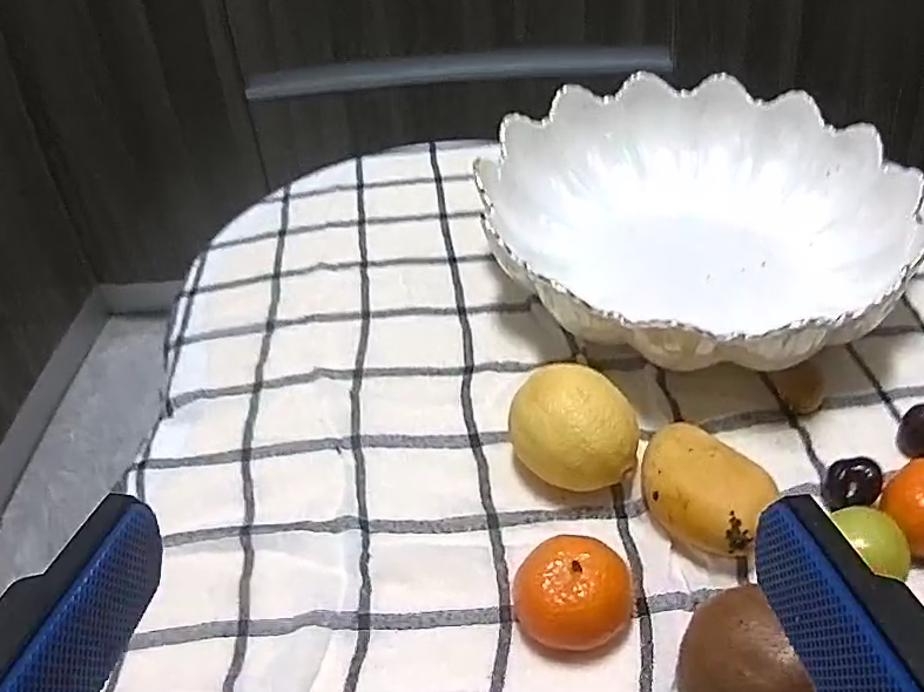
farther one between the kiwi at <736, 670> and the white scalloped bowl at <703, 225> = white scalloped bowl
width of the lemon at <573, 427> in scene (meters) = 0.059
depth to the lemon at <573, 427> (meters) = 0.306
